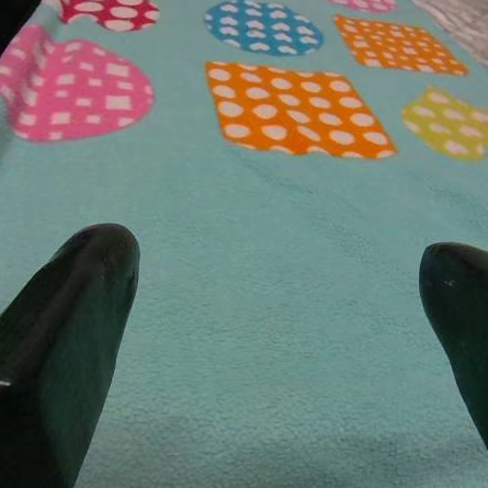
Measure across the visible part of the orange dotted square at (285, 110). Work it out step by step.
Physical size: about 13.7 cm
Edges: (214, 103), (377, 119)
Size in pixels = sqrt((377 - 214)^2 + (119 - 103)^2) = 164 px
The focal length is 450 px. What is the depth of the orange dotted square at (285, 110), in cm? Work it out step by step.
Distance from the camera = focal length * physical size / size in pixels = 450 * 13.7 / 164 = 37.6 cm
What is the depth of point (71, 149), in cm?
27.6
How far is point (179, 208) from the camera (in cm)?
25.5
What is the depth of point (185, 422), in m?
0.17
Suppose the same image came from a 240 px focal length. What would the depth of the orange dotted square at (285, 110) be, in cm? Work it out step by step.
Distance from the camera = focal length * physical size / size in pixels = 240 * 13.7 / 164 = 20.0 cm
